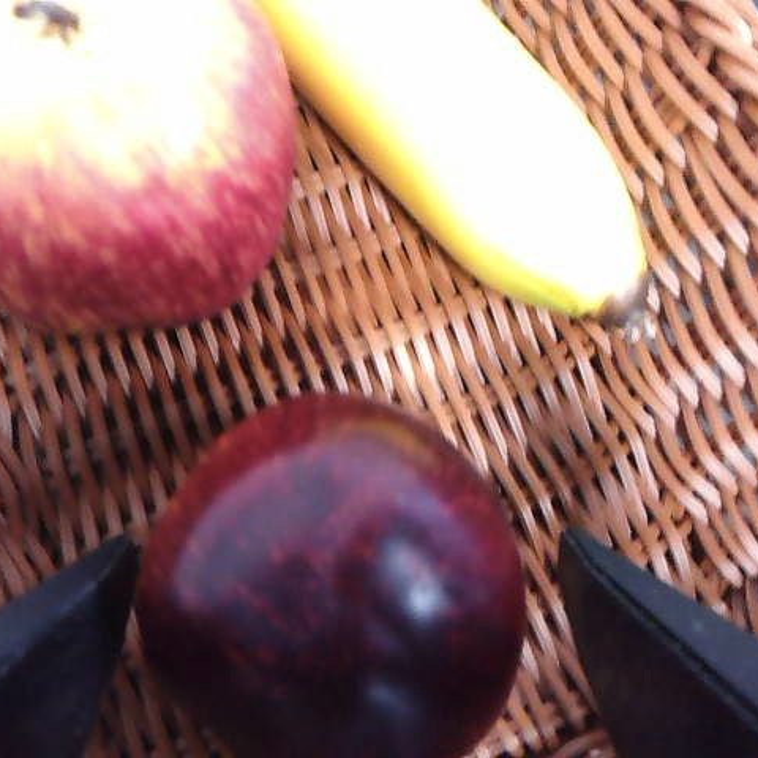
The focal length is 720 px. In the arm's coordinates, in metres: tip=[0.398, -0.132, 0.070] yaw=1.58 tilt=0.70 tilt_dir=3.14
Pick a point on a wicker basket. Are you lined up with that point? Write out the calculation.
Wicker basket: pixel (717, 316)
Going straight down, the gripper lands at: (355, 552)
Offset right in the picture ~ 0.073 m
Offset up in the picture ~ 0.046 m
Picture right, in the arm's axes = (cos(yaw), sin(yaw)) = (cos(1.58), sin(1.58)) = (-0.009, 1.000)
Picture up, in the arm's axes = (-sin(yaw), cos(yaw)) = (-1.000, -0.009)
Move = offset right * picture right + offset up * picture up = 0.073 * (-0.009, 1.000) + 0.046 * (-1.000, -0.009) = (-0.047, 0.073) m
Goal = tip + move = (0.398, -0.132) + (-0.047, 0.073) = (0.351, -0.059) m
Length of the move = sqrt((-0.047)**2 + 0.073**2) = 0.087 m
Lined up (within 0.02 m)? 0.087 >= 0.02, so no
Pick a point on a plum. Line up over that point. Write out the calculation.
Plum: pixel (330, 577)
Going straight down, the gripper lands at: (355, 552)
Offset right in the picture ~ -0.003 m
Offset up in the picture ~ -0.006 m
Picture right, in the arm's axes = (cos(yaw), sin(yaw)) = (cos(1.58), sin(1.58)) = (-0.009, 1.000)
Picture up, in the arm's axes = (-sin(yaw), cos(yaw)) = (-1.000, -0.009)
Move = offset right * picture right + offset up * picture up = -0.003 * (-0.009, 1.000) + (-0.006) * (-1.000, -0.009) = (0.006, -0.003) m
Goal = tip + move = (0.398, -0.132) + (0.006, -0.003) = (0.404, -0.135) m
Length of the move = sqrt(0.006**2 + (-0.003)**2) = 0.007 m
Already lined up (within 0.02 m)? 0.007 < 0.02, so yes
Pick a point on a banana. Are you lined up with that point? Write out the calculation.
Banana: pixel (465, 142)
Going straight down, the gripper lands at: (355, 552)
Offset right in the picture ~ 0.023 m
Offset up in the picture ~ 0.077 m
Picture right, in the arm's axes = (cos(yaw), sin(yaw)) = (cos(1.58), sin(1.58)) = (-0.009, 1.000)
Picture up, in the arm's axes = (-sin(yaw), cos(yaw)) = (-1.000, -0.009)
Move = offset right * picture right + offset up * picture up = 0.023 * (-0.009, 1.000) + 0.077 * (-1.000, -0.009) = (-0.077, 0.022) m
Goal = tip + move = (0.398, -0.132) + (-0.077, 0.022) = (0.321, -0.110) m
Length of the move = sqrt((-0.077)**2 + 0.022**2) = 0.080 m
Lined up (within 0.02 m)? 0.080 >= 0.02, so no
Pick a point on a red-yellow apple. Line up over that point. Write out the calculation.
Red-yellow apple: pixel (78, 150)
Going straight down, the gripper lands at: (355, 552)
Offset right in the picture ~ -0.041 m
Offset up in the picture ~ 0.054 m
Picture right, in the arm's axes = (cos(yaw), sin(yaw)) = (cos(1.58), sin(1.58)) = (-0.009, 1.000)
Picture up, in the arm's axes = (-sin(yaw), cos(yaw)) = (-1.000, -0.009)
Move = offset right * picture right + offset up * picture up = -0.041 * (-0.009, 1.000) + 0.054 * (-1.000, -0.009) = (-0.054, -0.041) m
Goal = tip + move = (0.398, -0.132) + (-0.054, -0.041) = (0.344, -0.173) m
Length of the move = sqrt((-0.054)**2 + (-0.041)**2) = 0.068 m
Already lined up (within 0.02 m)? 0.068 >= 0.02, so no
